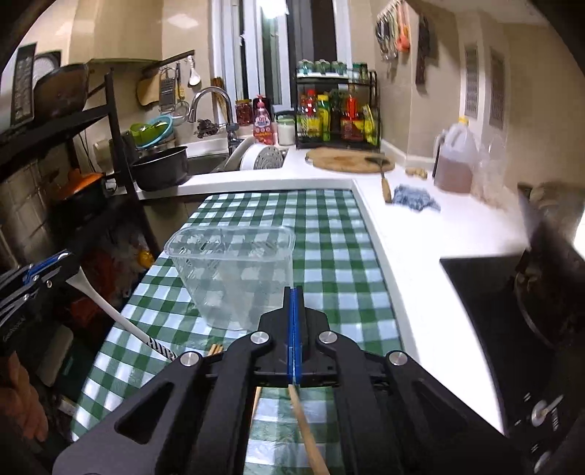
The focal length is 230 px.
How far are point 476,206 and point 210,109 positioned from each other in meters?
1.302

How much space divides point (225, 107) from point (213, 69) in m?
0.271

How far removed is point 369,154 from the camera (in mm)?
842

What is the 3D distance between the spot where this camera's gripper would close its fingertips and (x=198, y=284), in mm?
182

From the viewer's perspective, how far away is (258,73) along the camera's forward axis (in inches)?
39.66

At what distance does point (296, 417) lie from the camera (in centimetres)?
20.3

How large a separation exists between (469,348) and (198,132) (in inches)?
48.29

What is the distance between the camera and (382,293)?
355mm

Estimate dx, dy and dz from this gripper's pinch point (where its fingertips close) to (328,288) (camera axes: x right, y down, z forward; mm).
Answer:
(60, 47, 244)

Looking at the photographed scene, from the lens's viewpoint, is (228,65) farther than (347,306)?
Yes

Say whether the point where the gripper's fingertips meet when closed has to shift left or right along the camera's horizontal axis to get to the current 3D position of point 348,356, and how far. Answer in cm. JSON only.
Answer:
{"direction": "right", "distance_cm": 1.9}

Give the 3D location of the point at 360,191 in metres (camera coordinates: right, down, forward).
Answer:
(0.182, -0.127, 0.572)

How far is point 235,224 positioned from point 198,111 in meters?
0.920

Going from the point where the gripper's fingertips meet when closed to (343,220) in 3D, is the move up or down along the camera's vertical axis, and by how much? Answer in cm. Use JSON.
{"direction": "up", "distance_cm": 8.2}

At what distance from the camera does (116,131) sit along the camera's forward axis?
21.33 inches

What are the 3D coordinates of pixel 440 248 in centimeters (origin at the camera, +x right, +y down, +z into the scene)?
(28.1, 1.7, 36.0)

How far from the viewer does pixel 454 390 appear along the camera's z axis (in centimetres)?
15.6

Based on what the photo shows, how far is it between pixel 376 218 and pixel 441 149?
0.380 metres

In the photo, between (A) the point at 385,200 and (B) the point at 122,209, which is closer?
(A) the point at 385,200

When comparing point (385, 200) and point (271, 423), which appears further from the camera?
point (385, 200)

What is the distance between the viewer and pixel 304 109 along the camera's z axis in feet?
3.008

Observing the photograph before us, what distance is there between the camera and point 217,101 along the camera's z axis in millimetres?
1049

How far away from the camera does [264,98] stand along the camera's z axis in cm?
97.8

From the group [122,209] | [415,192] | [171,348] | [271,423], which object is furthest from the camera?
[122,209]

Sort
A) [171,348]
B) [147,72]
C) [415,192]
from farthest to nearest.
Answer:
[147,72] > [415,192] > [171,348]

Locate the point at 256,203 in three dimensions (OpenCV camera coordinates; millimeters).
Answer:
(-105, -104, 648)

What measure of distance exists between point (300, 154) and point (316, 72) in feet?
1.371
